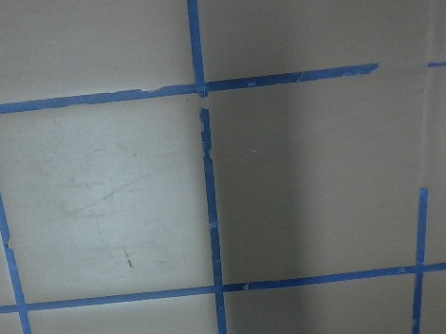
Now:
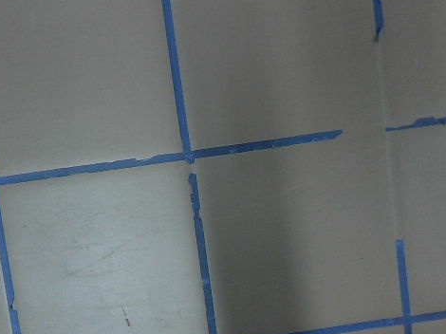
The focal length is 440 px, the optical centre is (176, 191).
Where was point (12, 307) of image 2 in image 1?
[8, 246]
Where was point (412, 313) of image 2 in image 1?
[426, 262]
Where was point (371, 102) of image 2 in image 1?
[415, 32]
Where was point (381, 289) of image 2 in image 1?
[398, 238]
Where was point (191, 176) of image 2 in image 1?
[202, 111]
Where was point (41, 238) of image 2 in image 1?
[36, 175]
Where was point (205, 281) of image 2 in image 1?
[212, 224]
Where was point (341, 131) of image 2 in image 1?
[377, 65]
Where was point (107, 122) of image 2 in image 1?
[108, 46]
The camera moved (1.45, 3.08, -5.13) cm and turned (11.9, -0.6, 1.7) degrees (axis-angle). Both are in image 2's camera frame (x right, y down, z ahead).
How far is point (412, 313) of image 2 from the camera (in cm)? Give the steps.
In image 1: (426, 262)
Lens distortion: small
Corrected for the turn = (426, 262) rotated by (-11.9, 0.6, -1.7) degrees = (450, 353)
Disparity in y = 353 − 313 = 40 px
Pixels from centre = 353 − 191 = 162 px
Depth = (focal length × move down − pixels from centre × move ahead) / disparity = (440 × 3.08 − 162 × (-5.13)) / 40 = (1355.2 − (-831.06)) / 40 = 2186.26 / 40 = 54.7 cm
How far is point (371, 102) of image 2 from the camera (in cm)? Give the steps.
In image 1: (415, 32)
Lens distortion: small
Corrected for the turn = (415, 32) rotated by (-11.9, 0.6, -1.7) degrees = (405, 122)
Disparity in x = 405 − 371 = 34 px
Pixels from centre = 405 − 176 = 229 px
Depth = (focal length × move right − pixels from centre × move ahead) / disparity = (440 × 1.45 − 229 × (-5.13)) / 34 = (638 − (-1174.77)) / 34 = 1812.77 / 34 = 53.3 cm
